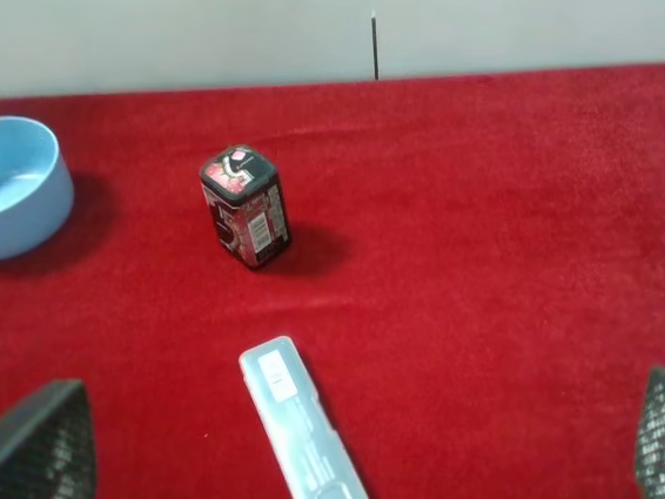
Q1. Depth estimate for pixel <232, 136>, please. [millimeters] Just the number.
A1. 615

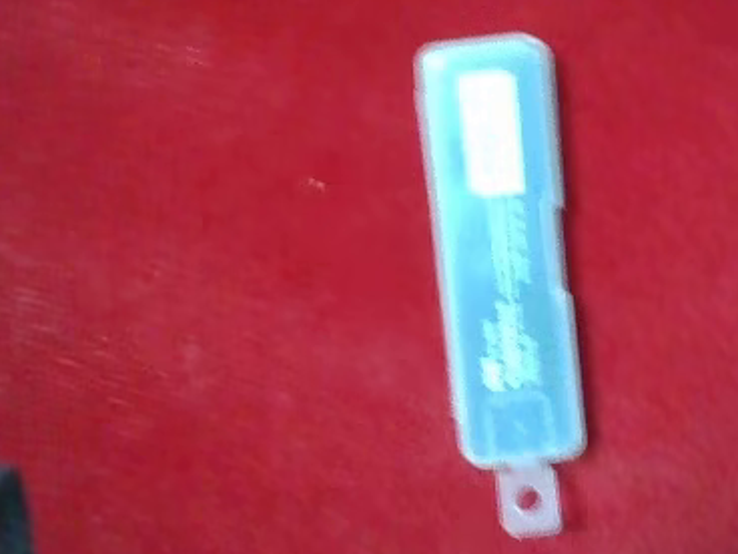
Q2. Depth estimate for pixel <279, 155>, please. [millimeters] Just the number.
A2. 362

